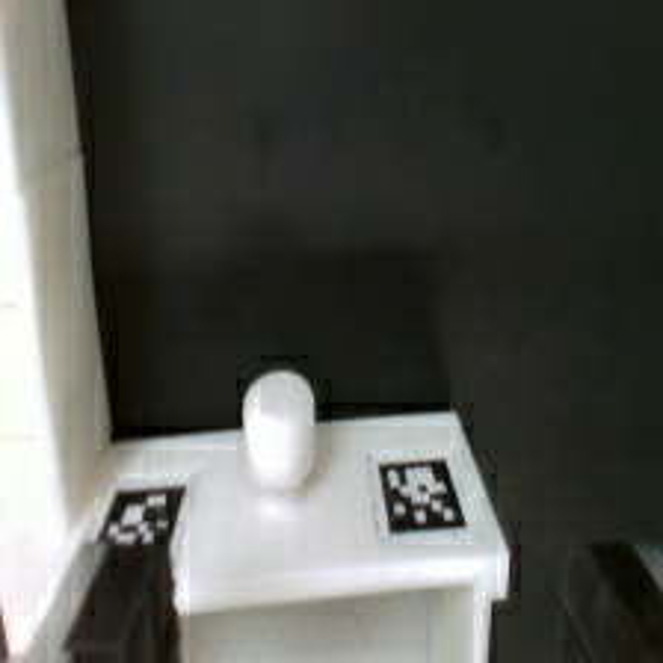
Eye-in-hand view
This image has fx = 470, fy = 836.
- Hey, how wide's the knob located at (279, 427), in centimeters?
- Roughly 1.8 cm
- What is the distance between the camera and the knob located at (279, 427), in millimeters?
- Roughly 115 mm
